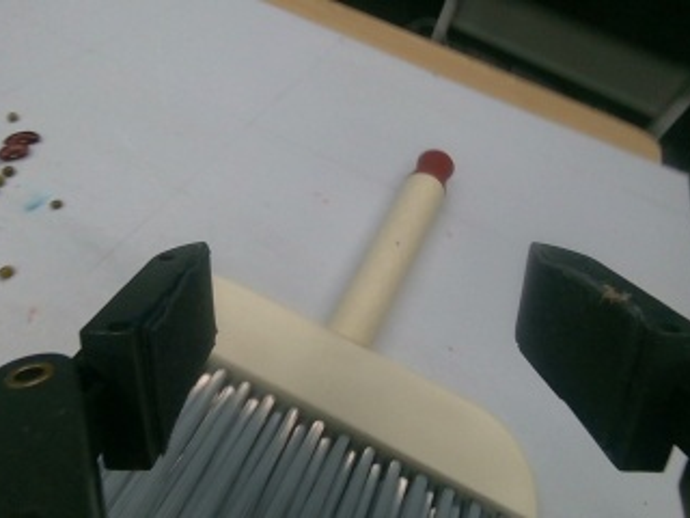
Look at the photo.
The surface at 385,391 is 0.016 metres above the tabletop.
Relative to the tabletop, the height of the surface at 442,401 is 0.018 metres.
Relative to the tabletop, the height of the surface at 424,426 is 0.017 metres.
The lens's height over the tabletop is 0.179 metres.
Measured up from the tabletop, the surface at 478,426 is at 0.018 metres.
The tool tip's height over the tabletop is 0.089 metres.
